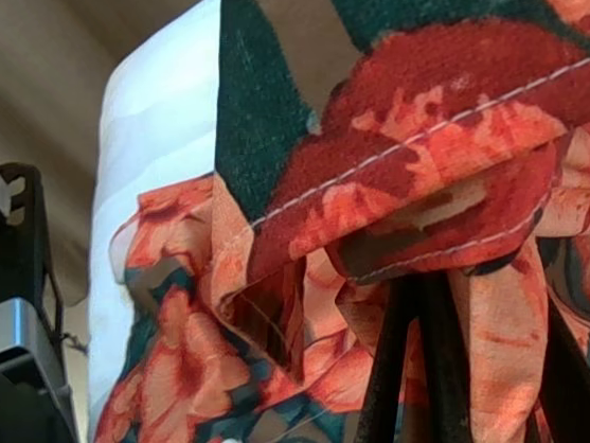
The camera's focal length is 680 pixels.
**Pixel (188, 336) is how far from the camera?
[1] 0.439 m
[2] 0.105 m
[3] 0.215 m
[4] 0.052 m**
1

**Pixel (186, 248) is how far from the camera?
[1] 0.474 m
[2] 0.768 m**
1

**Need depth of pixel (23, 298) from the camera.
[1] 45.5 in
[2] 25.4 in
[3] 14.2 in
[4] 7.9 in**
2

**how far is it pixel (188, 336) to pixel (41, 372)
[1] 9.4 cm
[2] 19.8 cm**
2

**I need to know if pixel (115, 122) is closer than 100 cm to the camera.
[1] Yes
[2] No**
1

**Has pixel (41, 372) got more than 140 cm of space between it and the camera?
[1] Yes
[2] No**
2

